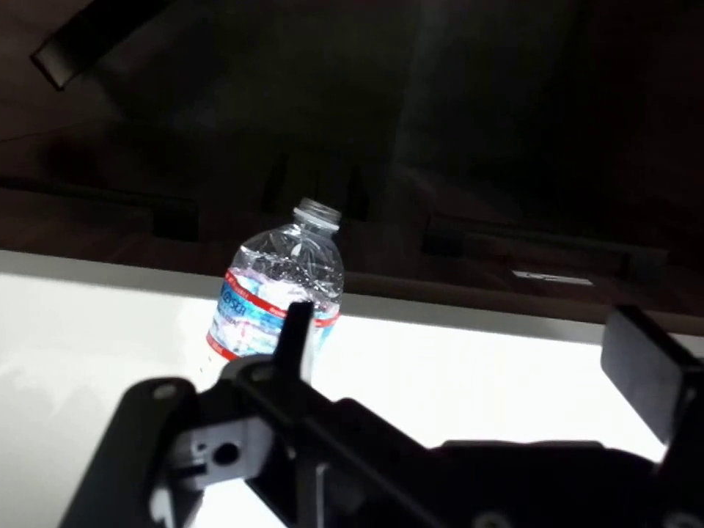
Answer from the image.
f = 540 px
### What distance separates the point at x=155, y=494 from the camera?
83 millimeters

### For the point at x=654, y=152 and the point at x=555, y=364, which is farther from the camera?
The point at x=654, y=152

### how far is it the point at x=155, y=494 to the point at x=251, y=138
1153 millimeters

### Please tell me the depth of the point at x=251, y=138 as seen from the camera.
1178 millimeters

